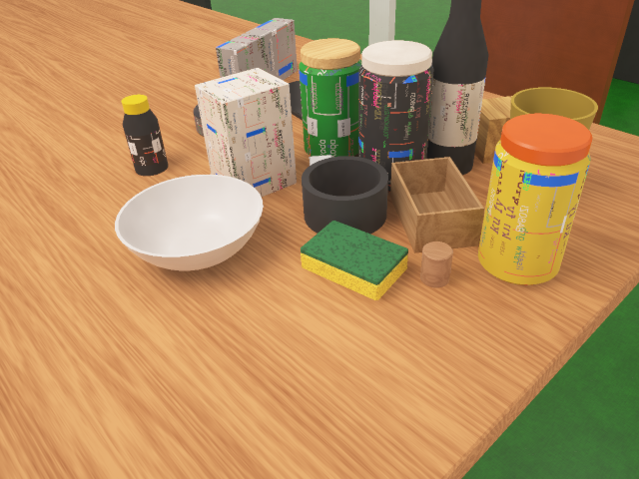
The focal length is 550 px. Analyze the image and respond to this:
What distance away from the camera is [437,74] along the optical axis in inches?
23.79

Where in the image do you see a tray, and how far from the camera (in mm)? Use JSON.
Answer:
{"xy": [431, 196], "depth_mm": 627}

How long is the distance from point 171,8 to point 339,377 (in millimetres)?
1213

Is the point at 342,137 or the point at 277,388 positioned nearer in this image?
the point at 277,388

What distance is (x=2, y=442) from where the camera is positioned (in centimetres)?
39.7

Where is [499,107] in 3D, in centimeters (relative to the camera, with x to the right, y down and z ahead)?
(22.2, -16.3, 67.8)

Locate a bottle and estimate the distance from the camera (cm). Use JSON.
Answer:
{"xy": [143, 137], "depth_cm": 66.6}

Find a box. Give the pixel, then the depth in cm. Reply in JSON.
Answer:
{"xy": [249, 129], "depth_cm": 59.0}

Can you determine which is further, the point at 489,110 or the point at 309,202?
the point at 489,110

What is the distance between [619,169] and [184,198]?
1.685 feet

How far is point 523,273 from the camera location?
0.49 metres

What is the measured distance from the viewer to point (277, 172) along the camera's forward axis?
641mm

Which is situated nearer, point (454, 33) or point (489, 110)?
point (454, 33)

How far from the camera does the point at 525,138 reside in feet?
1.44

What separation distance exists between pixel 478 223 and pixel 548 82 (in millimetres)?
1707

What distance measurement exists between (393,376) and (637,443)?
41.26 inches

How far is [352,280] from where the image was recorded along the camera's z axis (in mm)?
500

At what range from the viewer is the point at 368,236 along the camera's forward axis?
53.4cm

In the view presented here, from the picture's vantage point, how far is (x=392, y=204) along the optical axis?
2.043 feet

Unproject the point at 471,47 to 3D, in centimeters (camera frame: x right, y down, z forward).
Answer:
(16.0, -20.2, 57.7)
